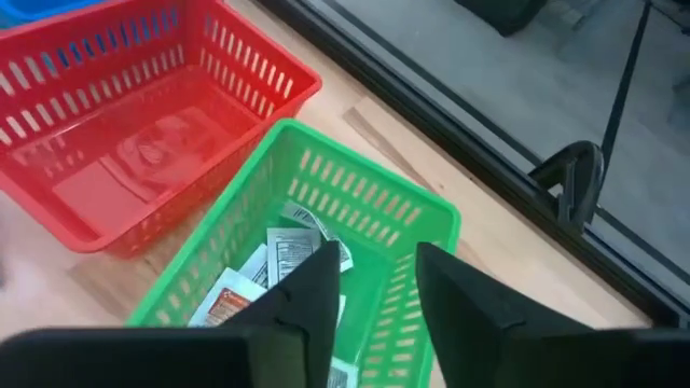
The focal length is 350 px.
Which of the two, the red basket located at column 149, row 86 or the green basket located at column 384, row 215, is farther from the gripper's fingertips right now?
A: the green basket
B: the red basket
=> B
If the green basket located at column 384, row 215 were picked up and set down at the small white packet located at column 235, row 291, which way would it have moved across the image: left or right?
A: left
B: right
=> A
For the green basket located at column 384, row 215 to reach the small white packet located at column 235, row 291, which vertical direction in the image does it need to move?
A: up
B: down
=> B
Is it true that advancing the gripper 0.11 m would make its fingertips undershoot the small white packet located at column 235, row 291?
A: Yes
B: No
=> B
